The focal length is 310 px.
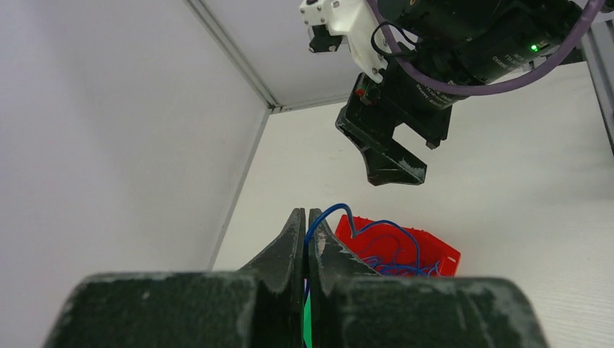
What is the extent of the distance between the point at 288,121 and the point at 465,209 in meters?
0.501

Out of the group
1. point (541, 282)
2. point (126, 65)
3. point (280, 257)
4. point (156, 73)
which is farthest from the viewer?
point (156, 73)

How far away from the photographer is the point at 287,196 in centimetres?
70.1

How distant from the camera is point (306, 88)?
34.68 inches

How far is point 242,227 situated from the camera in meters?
0.711

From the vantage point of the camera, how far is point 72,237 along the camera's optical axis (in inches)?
19.16

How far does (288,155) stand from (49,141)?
1.488ft

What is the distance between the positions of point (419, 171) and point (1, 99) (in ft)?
1.796

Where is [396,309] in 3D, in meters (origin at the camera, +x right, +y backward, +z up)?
(0.008, -0.031, -0.013)

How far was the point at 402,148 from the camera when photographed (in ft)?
0.934

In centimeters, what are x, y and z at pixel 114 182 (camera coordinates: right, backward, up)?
(-34.7, -54.4, -1.3)

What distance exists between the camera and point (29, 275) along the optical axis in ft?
1.439

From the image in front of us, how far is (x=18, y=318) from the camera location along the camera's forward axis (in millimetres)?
427

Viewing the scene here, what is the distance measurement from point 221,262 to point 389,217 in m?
0.378

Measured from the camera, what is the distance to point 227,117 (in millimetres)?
798

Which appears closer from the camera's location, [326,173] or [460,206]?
[460,206]

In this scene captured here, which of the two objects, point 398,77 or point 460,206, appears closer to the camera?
point 398,77
